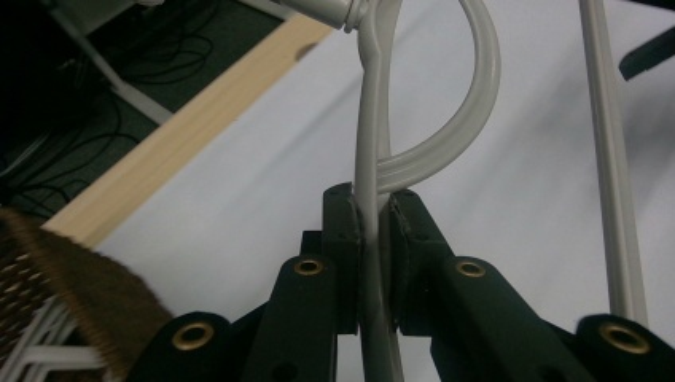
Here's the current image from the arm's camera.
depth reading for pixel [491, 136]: 0.34m.
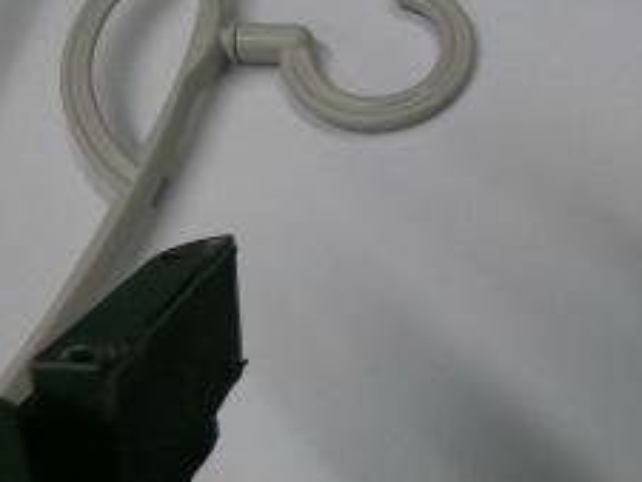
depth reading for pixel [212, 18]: 0.22m.
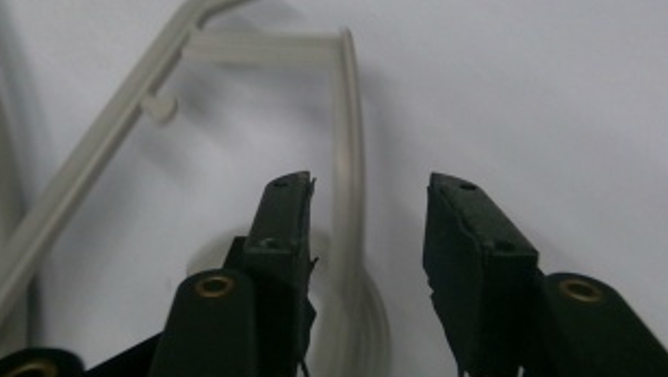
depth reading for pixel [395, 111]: 0.17m.
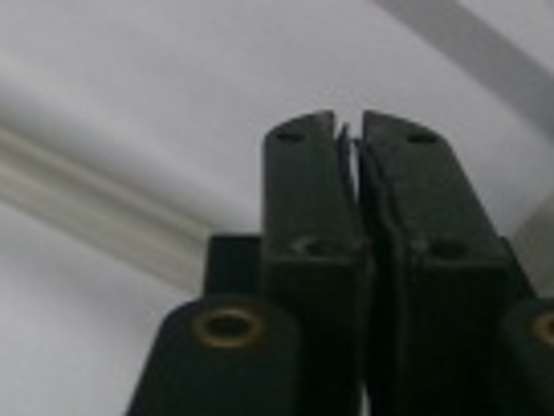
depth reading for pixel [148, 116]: 0.16m.
